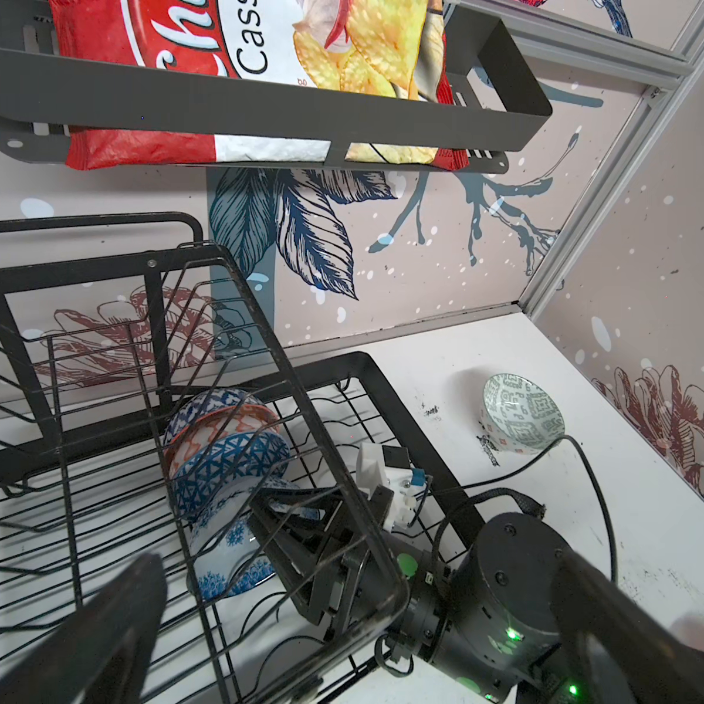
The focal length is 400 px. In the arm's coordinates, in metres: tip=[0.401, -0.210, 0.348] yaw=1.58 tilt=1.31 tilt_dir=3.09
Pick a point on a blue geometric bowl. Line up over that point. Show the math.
Blue geometric bowl: pixel (246, 453)
Going straight down, the gripper lands at: (302, 663)
Offset right in the image ≈ -0.047 m
Offset up in the image ≈ 0.166 m
Image right, in the arm's axes = (cos(yaw), sin(yaw)) = (cos(1.58), sin(1.58)) = (-0.009, 1.000)
Image up, in the arm's axes = (-sin(yaw), cos(yaw)) = (-1.000, -0.009)
Move = offset right * image right + offset up * image up = -0.047 * (-0.009, 1.000) + 0.166 * (-1.000, -0.009) = (-0.166, -0.048) m
Goal = tip + move = (0.401, -0.210) + (-0.166, -0.048) = (0.235, -0.258) m
Distance to move = sqrt((-0.166)^2 + (-0.048)^2) = 0.173 m
Lined up to begin with (within 0.02 m)? 0.173 >= 0.02, so no
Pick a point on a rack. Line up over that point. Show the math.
Rack: pixel (39, 91)
Going straight down, the gripper lands at: (302, 663)
Offset right in the image ≈ -0.157 m
Offset up in the image ≈ 0.179 m
Image right, in the arm's axes = (cos(yaw), sin(yaw)) = (cos(1.58), sin(1.58)) = (-0.009, 1.000)
Image up, in the arm's axes = (-sin(yaw), cos(yaw)) = (-1.000, -0.009)
Move = offset right * image right + offset up * image up = -0.157 * (-0.009, 1.000) + 0.179 * (-1.000, -0.009) = (-0.178, -0.159) m
Goal = tip + move = (0.401, -0.210) + (-0.178, -0.159) = (0.223, -0.369) m
Distance to move = sqrt((-0.178)^2 + (-0.159)^2) = 0.239 m
Lined up to begin with (within 0.02 m)? 0.239 >= 0.02, so no
